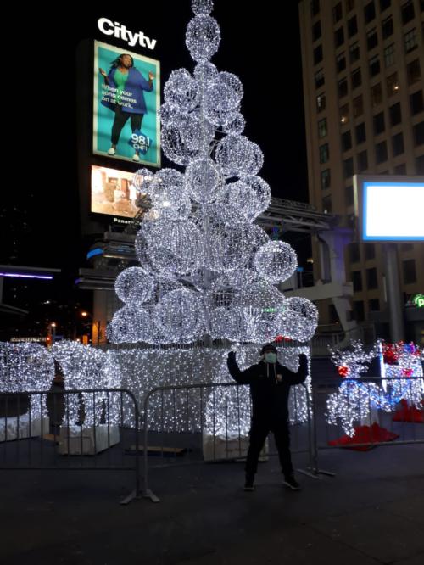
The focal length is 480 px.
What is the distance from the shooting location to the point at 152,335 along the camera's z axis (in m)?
8.93

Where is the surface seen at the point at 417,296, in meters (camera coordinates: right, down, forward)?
(11.49, 0.78, 27.05)

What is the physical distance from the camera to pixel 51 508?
4.90 m

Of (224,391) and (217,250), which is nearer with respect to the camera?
(224,391)

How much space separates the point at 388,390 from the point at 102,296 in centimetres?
3297

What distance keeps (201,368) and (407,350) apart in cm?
545

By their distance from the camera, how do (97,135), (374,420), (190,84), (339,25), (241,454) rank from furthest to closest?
(339,25) > (97,135) > (190,84) > (374,420) > (241,454)

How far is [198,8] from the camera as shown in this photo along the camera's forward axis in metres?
9.95

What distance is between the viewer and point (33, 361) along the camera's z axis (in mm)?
8344

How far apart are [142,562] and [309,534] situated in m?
1.41

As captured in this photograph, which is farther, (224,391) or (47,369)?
(47,369)

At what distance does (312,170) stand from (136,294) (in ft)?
145

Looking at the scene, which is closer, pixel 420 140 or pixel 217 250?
pixel 217 250

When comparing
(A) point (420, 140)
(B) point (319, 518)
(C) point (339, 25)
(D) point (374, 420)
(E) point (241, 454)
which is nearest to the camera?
(B) point (319, 518)

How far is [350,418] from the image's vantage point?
7.29m

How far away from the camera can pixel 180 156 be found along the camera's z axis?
31.3 ft

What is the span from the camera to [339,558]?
3625 mm

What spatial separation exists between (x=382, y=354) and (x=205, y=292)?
481 centimetres

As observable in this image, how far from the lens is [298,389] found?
28.9 feet

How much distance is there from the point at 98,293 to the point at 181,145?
33691 millimetres

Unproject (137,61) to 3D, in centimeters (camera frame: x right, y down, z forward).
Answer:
(-531, -1580, 3462)

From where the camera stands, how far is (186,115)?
954cm

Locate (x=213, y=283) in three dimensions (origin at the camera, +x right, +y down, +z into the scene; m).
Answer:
(0.03, 0.03, 9.53)
